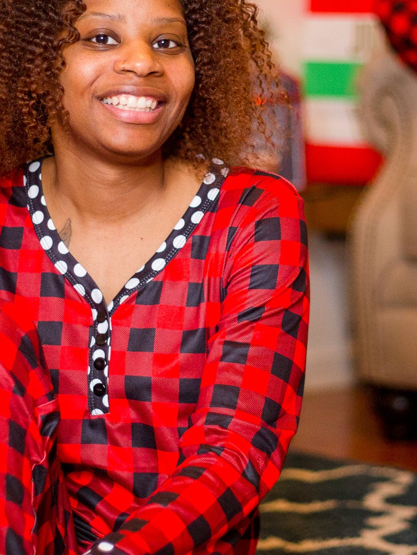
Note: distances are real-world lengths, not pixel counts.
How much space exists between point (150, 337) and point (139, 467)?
0.13 meters

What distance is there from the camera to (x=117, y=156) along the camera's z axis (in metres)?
1.17

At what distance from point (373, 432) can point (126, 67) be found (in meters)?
1.75

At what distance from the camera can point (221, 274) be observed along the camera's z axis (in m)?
1.13

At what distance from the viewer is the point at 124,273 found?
1.15m

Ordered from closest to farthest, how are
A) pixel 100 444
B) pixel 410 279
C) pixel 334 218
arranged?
pixel 100 444
pixel 410 279
pixel 334 218

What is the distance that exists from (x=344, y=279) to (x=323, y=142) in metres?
0.46

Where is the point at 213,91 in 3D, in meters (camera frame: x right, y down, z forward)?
(0.01, -0.22, 1.29)

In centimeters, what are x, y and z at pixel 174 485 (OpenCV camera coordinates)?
(-3, 18, 97)

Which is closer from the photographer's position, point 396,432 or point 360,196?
point 396,432

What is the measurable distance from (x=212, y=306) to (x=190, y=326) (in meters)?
0.03

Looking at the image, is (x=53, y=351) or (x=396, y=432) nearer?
(x=53, y=351)

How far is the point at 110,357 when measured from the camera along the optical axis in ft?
3.64

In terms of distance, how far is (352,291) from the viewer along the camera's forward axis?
2645 millimetres

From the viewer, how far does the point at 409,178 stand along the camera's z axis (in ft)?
8.27

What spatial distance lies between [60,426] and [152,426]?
9 centimetres

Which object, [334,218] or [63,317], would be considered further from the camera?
[334,218]

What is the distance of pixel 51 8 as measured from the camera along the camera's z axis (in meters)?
1.15

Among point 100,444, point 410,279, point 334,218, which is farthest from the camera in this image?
point 334,218

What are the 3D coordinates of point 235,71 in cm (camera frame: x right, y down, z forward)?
(3, -25, 129)

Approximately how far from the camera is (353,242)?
2610 millimetres

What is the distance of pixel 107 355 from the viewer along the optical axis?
3.63 ft

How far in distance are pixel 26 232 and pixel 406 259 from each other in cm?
152
